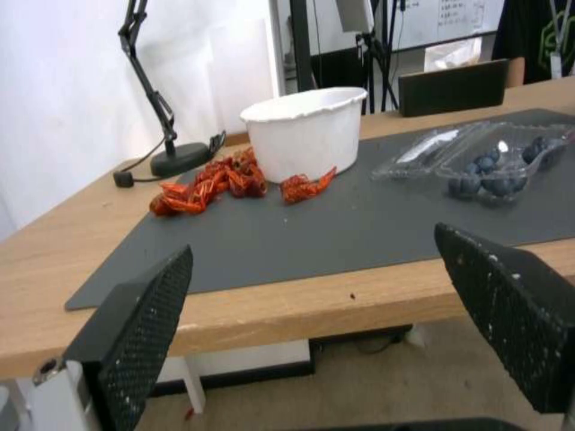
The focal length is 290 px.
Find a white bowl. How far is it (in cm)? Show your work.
Location: (304, 132)
Edge pixels: (253, 148), (359, 124)
Span in the image = sqrt((359 - 253)^2 + (148 - 124)^2) = 109 px
Physical span: about 18.0 cm
Depth = focal length * physical span / span in the image = 290 * 18.0 / 109 = 47.9 cm
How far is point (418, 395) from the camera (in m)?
1.025
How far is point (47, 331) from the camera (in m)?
0.295
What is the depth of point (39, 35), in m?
0.799
